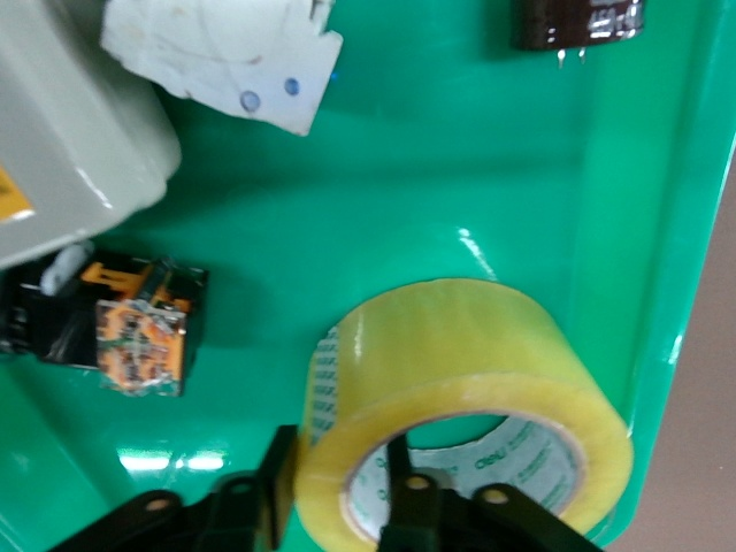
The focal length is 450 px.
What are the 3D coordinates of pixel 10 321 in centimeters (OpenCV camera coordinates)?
(-10.0, 1.1, 12.2)

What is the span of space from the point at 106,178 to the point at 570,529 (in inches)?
4.80

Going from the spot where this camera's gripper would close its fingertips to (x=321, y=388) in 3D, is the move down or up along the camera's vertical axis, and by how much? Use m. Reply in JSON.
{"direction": "up", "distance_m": 0.027}

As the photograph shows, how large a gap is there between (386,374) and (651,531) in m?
0.24

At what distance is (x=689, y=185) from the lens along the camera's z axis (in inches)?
4.74

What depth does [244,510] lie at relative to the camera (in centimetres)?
10.6

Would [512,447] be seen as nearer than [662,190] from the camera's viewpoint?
No

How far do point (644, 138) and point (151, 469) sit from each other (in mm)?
230

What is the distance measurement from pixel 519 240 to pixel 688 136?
0.177 feet

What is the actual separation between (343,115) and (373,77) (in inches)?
0.51

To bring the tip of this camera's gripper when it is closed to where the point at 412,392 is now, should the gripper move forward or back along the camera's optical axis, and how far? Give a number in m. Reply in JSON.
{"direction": "back", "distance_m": 0.045}

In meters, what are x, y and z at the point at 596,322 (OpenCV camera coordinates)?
(0.085, 0.016, 0.168)

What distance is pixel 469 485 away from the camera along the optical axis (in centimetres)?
18.9

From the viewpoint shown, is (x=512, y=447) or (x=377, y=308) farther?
(x=512, y=447)

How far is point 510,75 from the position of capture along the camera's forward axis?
0.12 metres

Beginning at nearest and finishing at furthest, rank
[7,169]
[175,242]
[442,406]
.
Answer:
[7,169] → [442,406] → [175,242]

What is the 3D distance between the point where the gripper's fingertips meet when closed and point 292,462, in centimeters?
2.5

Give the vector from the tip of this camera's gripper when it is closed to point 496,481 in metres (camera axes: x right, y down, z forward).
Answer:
(0.062, 0.021, 0.019)

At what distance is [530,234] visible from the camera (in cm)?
14.9

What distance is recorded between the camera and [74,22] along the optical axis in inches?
3.41

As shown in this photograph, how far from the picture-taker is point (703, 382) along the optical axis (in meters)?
0.19

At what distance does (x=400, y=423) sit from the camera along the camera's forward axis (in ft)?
0.41

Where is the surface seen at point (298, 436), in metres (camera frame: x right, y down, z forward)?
(-0.025, 0.053, 0.153)

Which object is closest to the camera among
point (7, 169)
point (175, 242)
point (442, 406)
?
point (7, 169)

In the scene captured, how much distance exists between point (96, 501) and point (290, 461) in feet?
0.38

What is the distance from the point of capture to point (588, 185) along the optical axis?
141mm
